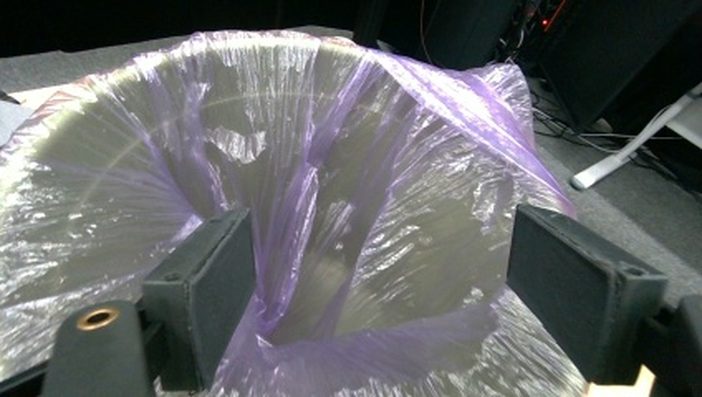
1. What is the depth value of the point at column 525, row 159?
About 16.7 centimeters
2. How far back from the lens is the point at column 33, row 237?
About 12.2 centimeters
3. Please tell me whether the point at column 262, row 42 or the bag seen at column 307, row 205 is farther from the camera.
The bag seen at column 307, row 205
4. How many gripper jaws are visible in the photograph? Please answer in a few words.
Two gripper jaws.
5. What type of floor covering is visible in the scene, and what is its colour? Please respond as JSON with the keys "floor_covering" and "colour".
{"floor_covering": "carpet", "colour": "grey"}
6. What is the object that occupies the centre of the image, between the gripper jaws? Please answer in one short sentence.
It is a bin lined with a translucent purple plastic bag.
